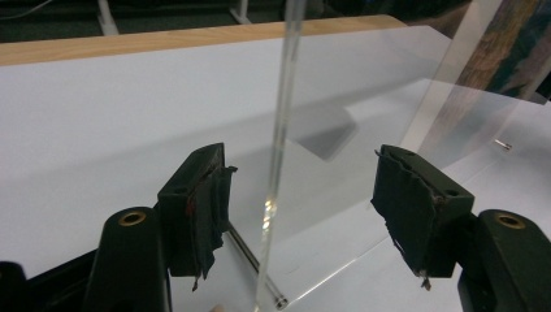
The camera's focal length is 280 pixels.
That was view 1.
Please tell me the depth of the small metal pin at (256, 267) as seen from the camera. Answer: 18.2 cm
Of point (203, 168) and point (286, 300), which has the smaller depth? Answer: point (203, 168)
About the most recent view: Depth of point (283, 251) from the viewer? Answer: 19.5 cm
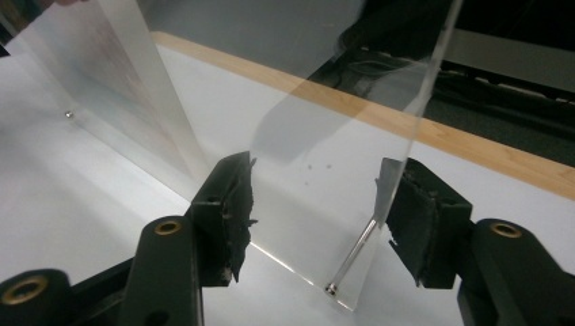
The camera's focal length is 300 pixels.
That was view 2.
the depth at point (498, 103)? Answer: 167.9 cm
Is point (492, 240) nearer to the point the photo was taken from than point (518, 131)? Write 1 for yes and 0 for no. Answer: 1
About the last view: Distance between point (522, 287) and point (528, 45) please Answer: 166.8 cm
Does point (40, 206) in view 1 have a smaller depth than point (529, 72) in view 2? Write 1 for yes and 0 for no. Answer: 1
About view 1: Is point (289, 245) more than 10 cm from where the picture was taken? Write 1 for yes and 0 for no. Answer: 1
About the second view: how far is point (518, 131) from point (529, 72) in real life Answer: 32.4 cm
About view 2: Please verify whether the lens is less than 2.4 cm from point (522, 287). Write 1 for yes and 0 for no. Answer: 0
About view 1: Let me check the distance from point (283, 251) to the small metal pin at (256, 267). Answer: 2.3 cm
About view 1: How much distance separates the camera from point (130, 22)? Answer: 160.8 cm
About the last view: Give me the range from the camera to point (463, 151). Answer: 32.3 cm
